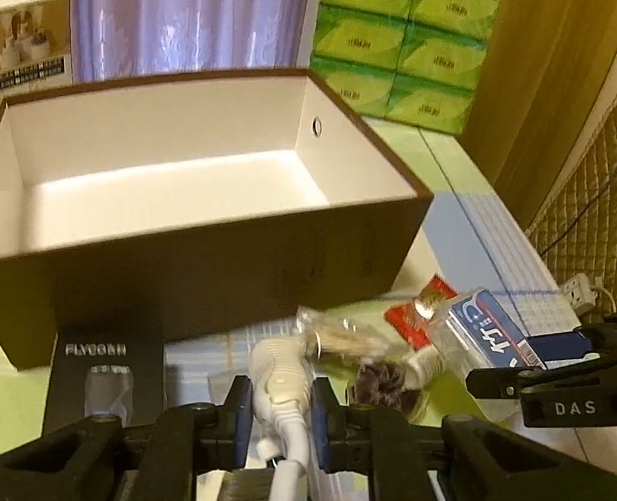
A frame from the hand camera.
<question>Pick the farther one: the surface at 354,181 or the surface at 557,385.</question>
<answer>The surface at 354,181</answer>
<question>Pick the farther one: the surface at 616,328 or the surface at 607,3.</question>
<answer>The surface at 607,3</answer>
<question>Pick the farther one: the surface at 541,142 or the surface at 527,377.</question>
<answer>The surface at 541,142</answer>
<question>Judging from the image, how far is the surface at 520,68 from the surface at 541,142, in cm?</question>
<answer>22.0 centimeters</answer>
<question>The surface at 520,68 — depth, in cm?</question>
<answer>77.3 centimeters</answer>
<question>Let me check the distance from the surface at 616,328 to the surface at 527,377. Report lengths in cm.</question>
<answer>8.6 centimeters</answer>
